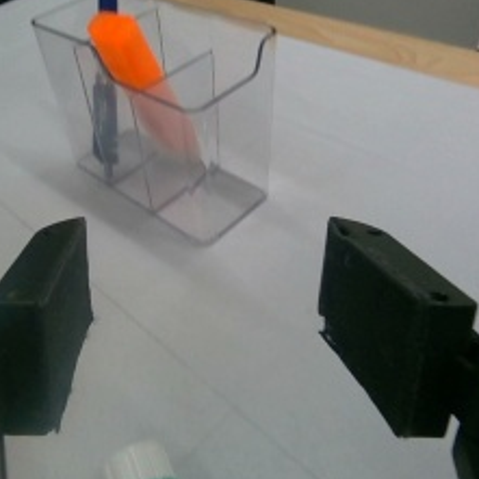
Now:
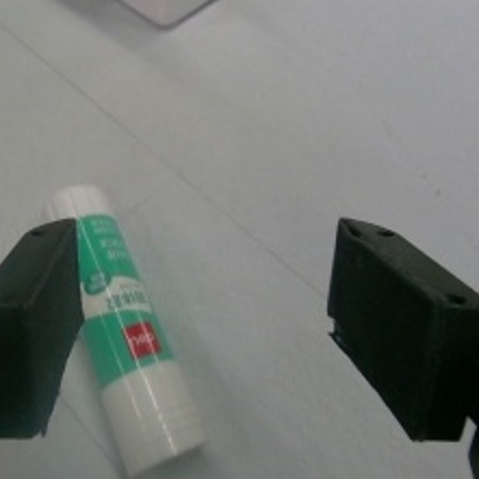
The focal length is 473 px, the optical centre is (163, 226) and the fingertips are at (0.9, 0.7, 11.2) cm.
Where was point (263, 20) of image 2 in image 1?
[299, 229]
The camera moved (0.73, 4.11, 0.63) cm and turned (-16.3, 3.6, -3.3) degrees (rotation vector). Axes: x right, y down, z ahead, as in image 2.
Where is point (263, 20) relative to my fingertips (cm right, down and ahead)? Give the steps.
Same point in image 1: (299, 229)
Lens distortion: small
Without the rotation = (299, 229) rotated by (16.3, -3.6, 3.3) degrees = (275, 99)
Shift in y = 99 − 20 = 79 px
Pixels from centre = 99 − 226 = -127 px
Depth = (focal length × move down − pixels from centre × move ahead) / shift = (473 × 4.11 − (-127) × 0.63) / 79 = (1944.03 − (-80.01)) / 79 = 2024.04 / 79 = 25.6 cm
Right of the camera = (x − centre x) × depth / focal length = (263 − 163) × 25.6 / 473 = 5.4 cm
Down from the camera = (y − centre y) × depth / focal length = (20 − 226) × 25.6 / 473 = -11.1 cm
From the fingertips = (right, down, depth) − fingertips = (5.4, -11.1, 25.6) − (0.9, 0.7, 11.2) = (4.5, -11.8, 14.4) cm
Would the fingertips close on that exact spot? no
